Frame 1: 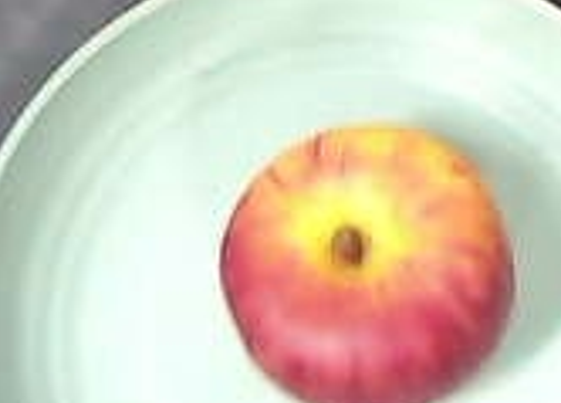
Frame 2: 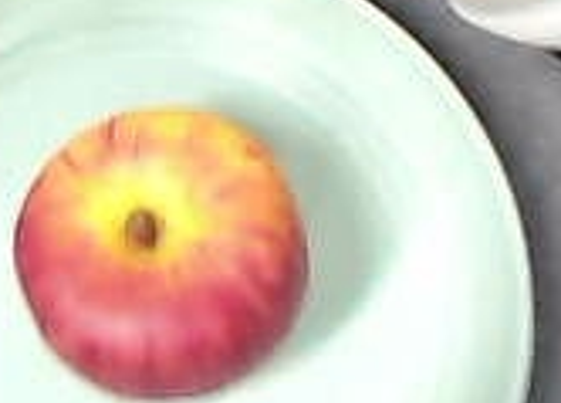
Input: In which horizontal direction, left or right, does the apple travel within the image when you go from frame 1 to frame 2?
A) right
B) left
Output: B
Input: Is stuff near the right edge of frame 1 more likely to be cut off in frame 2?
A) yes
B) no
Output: B
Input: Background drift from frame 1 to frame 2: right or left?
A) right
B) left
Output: B
